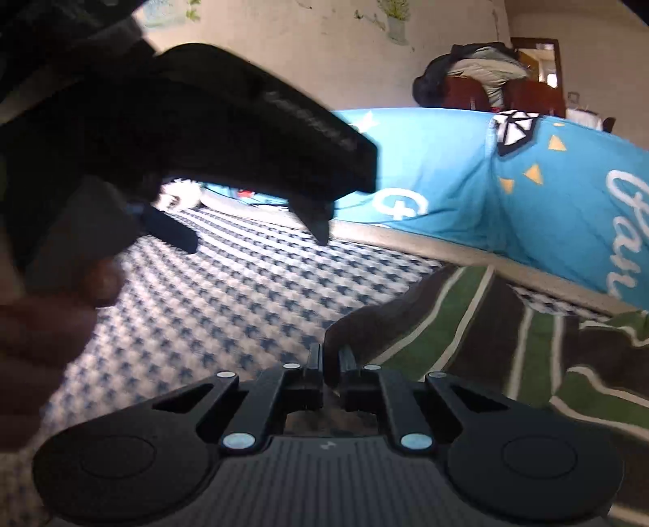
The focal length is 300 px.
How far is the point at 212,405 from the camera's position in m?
0.069

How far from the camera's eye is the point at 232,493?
0.041 m

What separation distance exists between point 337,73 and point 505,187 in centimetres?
123.0

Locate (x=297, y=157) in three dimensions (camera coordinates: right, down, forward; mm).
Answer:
(-10, -41, 93)

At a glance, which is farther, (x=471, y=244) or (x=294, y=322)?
(x=471, y=244)

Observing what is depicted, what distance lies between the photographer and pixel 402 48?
4.145 ft

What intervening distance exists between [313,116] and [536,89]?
1.566m

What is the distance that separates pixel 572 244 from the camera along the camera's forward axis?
21.7cm

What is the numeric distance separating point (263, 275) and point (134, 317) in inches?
5.55

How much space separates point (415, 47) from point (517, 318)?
5.940 ft

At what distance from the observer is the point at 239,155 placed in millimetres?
88

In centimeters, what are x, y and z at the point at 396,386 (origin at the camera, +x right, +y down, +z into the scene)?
(2.0, 3.0, 8.1)

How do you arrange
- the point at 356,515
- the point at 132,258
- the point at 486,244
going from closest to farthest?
the point at 356,515 → the point at 486,244 → the point at 132,258

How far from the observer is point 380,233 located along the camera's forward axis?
0.350m

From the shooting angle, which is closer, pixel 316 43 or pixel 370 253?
pixel 370 253

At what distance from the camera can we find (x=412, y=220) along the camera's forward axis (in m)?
0.331

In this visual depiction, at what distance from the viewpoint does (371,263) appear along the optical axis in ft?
0.980
